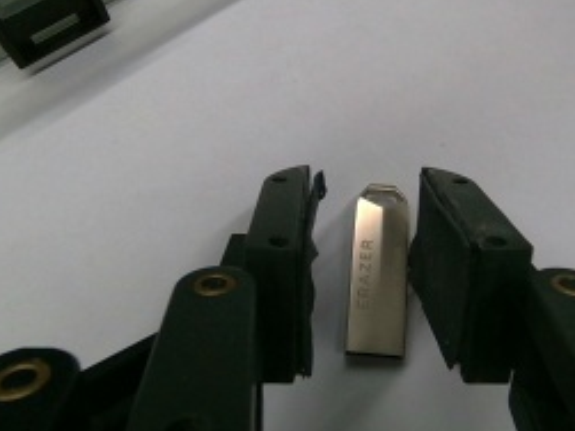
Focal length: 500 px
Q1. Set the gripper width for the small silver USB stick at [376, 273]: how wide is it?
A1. 1.2 cm

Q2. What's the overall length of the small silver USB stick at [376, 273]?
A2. 3.9 cm

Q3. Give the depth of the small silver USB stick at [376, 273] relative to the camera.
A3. 10.7 cm

